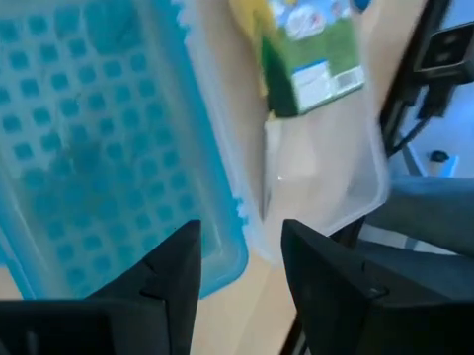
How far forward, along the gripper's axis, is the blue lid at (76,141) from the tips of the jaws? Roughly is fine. Around 0.10 metres forward.
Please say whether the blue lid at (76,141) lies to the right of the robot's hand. Nope.
